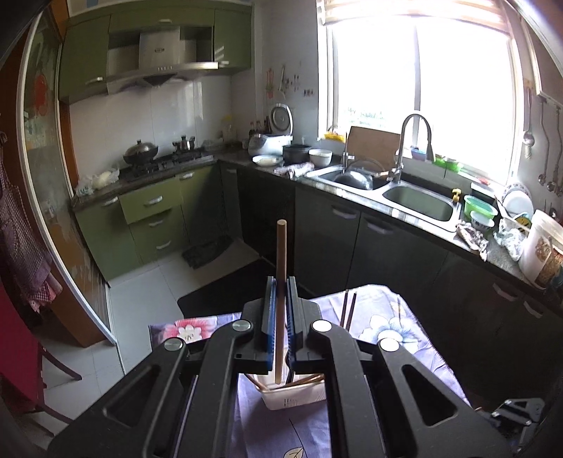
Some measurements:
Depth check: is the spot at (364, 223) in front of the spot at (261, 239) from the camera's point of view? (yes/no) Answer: Yes
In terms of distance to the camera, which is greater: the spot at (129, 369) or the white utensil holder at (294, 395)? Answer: The spot at (129, 369)
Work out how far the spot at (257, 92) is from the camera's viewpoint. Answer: ~1.746 m
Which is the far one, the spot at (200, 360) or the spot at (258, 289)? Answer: The spot at (258, 289)
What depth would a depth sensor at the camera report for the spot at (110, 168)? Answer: ~1.486 m
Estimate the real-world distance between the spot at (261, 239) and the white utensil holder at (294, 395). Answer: ~1.425 m
